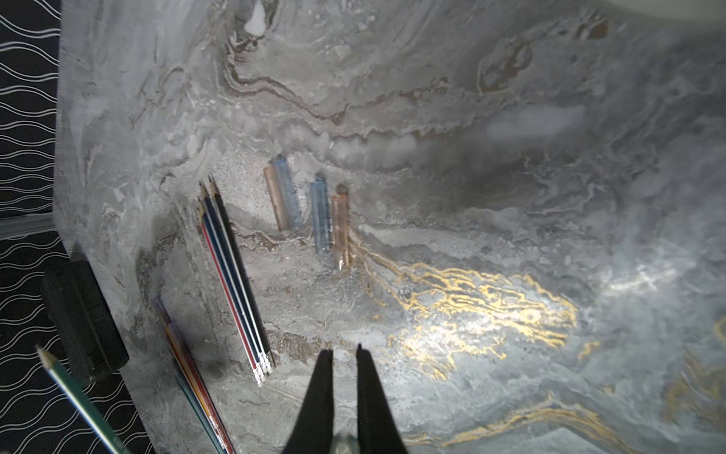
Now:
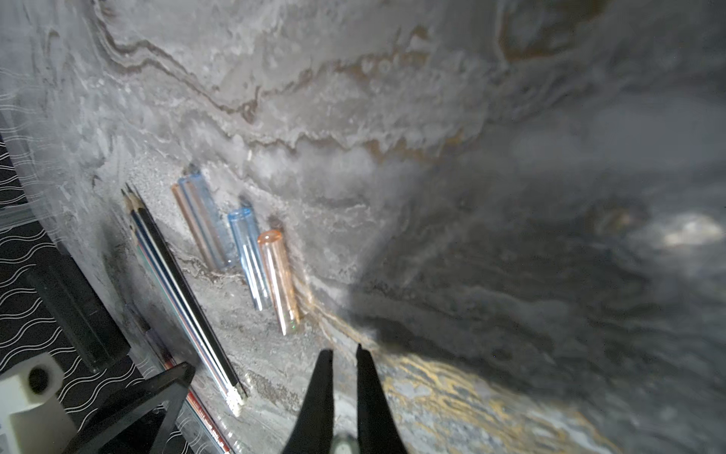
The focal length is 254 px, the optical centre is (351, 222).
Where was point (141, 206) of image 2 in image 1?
[216, 192]
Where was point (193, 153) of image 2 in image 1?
[283, 147]
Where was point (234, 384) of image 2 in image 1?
[266, 352]
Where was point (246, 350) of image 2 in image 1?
[288, 311]
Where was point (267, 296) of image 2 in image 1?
[324, 249]
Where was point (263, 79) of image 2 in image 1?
[352, 99]
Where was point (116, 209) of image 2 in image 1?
[180, 201]
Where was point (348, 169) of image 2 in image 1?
[400, 147]
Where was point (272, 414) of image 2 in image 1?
[299, 376]
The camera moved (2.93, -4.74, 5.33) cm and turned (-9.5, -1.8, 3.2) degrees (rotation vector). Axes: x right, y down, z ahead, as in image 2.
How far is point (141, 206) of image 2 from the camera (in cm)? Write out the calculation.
In image 1: (216, 192)
Lens distortion: small
Without the rotation = (216, 192) rotated by (9.5, 1.8, -3.2) degrees = (219, 157)
Shift in x = 219 - 141 = 78 px
Pixels from centre = 219 - 351 = -132 px
Depth = (focal length * move right - pixels from centre * move ahead) / shift = (254 * 2.93 - (-132) * 5.33) / 78 = (744.22 - (-703.56)) / 78 = 1447.78 / 78 = 18.6 cm
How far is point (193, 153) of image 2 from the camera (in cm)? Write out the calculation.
In image 1: (283, 147)
Lens distortion: small
Without the rotation = (283, 147) rotated by (9.5, 1.8, -3.2) degrees = (282, 103)
Shift in x = 282 - 193 = 89 px
Pixels from centre = 282 - 351 = -69 px
Depth = (focal length * move right - pixels from centre * move ahead) / shift = (254 * 2.93 - (-69) * 5.33) / 89 = (744.22 - (-367.77)) / 89 = 1111.99 / 89 = 12.5 cm
